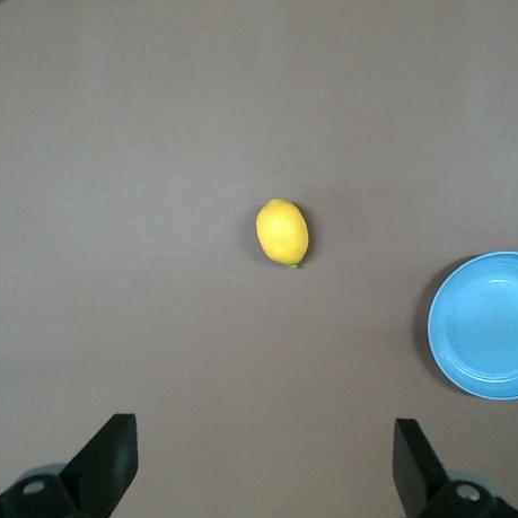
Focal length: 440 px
<question>How far is the lemon from the end of the gripper fingers? In meters, please.</question>
<answer>0.402 m</answer>
